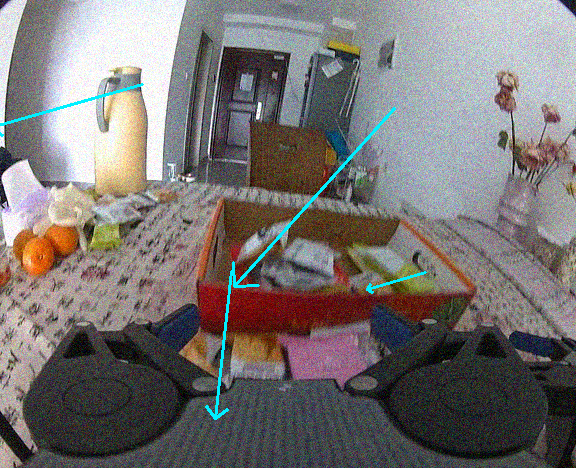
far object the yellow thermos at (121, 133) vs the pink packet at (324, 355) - The yellow thermos.
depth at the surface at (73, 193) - 35 cm.
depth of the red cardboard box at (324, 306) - 24 cm.
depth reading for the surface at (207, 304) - 23 cm.
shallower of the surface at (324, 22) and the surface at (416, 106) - The surface at (416, 106).
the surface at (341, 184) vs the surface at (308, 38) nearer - The surface at (341, 184).
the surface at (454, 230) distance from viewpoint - 70 cm.
